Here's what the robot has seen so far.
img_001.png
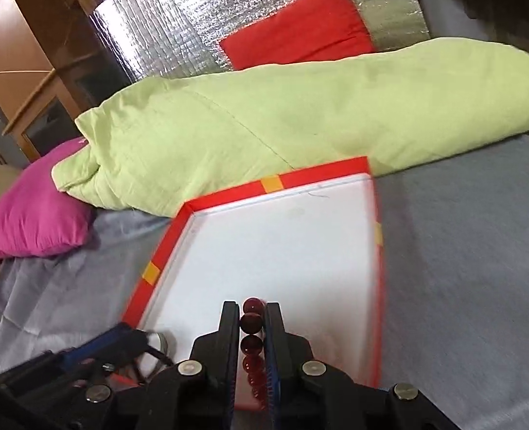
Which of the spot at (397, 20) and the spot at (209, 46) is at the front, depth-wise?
The spot at (397, 20).

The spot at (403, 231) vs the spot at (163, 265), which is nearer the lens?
The spot at (403, 231).

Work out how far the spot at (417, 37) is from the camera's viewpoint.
Approx. 0.687m.

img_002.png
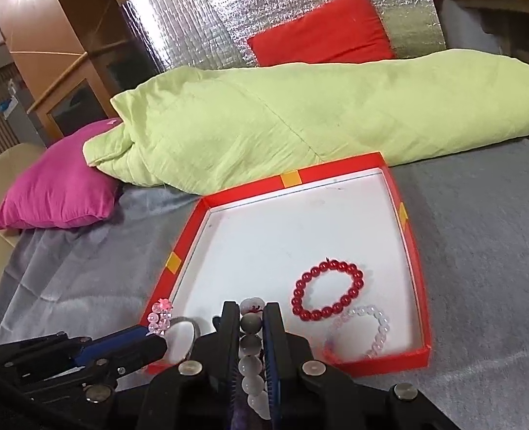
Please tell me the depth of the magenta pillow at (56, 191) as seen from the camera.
Approx. 0.576m.

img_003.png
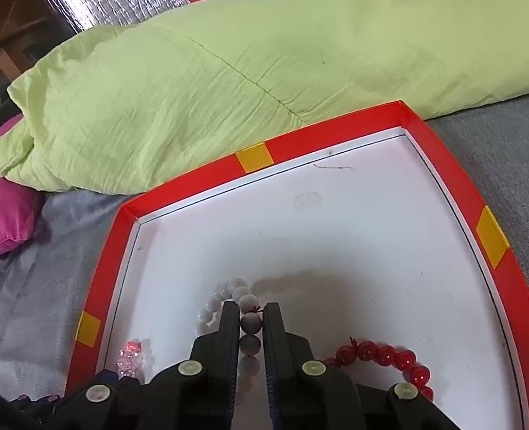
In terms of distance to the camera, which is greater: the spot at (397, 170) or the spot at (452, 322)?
The spot at (397, 170).

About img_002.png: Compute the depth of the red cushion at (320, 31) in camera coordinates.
Approx. 0.756m.

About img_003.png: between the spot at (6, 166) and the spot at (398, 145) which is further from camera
The spot at (6, 166).

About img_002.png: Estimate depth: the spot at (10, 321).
Approx. 0.454m.

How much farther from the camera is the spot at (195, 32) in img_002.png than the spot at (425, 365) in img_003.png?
0.774m.

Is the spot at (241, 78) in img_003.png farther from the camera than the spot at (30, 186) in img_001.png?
No.

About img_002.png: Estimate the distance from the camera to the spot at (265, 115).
Approx. 0.419m.

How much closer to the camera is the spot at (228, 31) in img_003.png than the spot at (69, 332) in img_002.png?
0.135m.

